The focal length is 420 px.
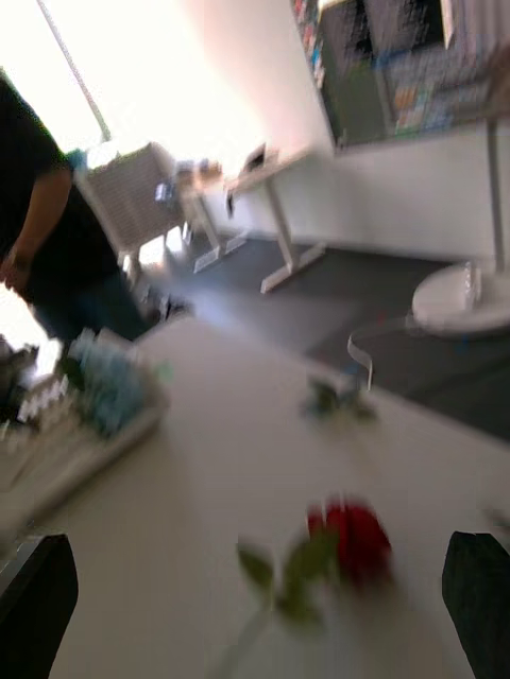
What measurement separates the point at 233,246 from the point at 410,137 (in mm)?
2301

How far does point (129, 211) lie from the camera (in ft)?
13.459

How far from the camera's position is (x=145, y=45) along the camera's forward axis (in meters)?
3.348

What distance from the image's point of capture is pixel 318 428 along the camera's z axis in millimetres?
637

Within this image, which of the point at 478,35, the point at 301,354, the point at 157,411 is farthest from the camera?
the point at 301,354

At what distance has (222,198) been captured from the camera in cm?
371.5

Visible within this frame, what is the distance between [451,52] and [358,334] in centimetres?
116.3

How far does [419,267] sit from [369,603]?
7.261ft

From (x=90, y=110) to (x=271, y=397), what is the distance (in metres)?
4.059

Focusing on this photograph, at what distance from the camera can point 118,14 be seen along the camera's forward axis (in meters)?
3.438

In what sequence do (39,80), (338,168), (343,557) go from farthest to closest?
(39,80) > (338,168) > (343,557)

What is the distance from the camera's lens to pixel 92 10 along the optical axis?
3581 mm

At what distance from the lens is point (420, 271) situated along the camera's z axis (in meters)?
2.323

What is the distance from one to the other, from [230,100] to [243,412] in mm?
2871

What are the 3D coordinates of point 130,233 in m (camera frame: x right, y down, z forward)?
(-1.194, -1.073, 4.170)

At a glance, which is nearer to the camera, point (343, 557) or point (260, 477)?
point (343, 557)

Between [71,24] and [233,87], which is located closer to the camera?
[233,87]

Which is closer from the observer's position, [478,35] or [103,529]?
[103,529]

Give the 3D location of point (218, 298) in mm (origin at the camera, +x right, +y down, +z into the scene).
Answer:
(-227, -308, 3045)

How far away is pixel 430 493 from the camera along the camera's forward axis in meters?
0.485

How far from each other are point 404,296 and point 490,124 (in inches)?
33.27

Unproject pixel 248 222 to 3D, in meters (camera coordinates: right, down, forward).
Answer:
(-0.013, -1.062, 3.728)

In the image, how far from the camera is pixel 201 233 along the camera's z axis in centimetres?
452.2
